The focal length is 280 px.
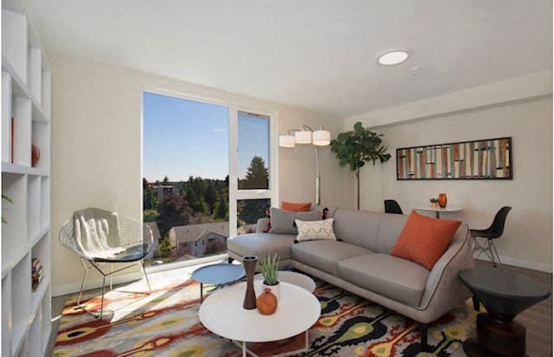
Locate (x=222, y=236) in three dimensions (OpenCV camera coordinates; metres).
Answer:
(-0.82, 0.89, 4.30)

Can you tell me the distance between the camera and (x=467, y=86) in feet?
12.9

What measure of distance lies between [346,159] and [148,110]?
131 inches

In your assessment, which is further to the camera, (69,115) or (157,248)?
(157,248)

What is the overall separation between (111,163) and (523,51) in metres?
4.61

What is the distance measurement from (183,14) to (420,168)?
4353 millimetres

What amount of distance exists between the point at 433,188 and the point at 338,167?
1719 mm

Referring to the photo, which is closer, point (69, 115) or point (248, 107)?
point (69, 115)

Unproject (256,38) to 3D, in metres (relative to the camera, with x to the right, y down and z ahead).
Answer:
(-0.19, -1.33, 2.69)

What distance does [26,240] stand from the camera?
151 centimetres

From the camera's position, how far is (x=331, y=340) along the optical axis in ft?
6.63

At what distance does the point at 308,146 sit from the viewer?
525cm

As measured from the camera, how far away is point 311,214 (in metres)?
3.69

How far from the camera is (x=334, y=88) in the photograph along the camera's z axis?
4117mm

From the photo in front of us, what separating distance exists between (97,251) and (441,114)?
4.96 m

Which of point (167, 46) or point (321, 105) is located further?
point (321, 105)

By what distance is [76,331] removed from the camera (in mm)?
2207

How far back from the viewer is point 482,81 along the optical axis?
148 inches

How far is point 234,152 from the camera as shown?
439 cm

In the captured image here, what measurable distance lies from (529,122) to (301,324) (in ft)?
13.8

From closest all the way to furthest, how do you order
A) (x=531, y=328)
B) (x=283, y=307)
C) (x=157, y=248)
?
(x=283, y=307) < (x=531, y=328) < (x=157, y=248)

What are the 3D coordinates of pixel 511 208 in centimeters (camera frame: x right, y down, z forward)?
(300, 38, 362)

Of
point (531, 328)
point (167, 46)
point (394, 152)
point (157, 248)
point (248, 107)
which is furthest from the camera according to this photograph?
point (394, 152)
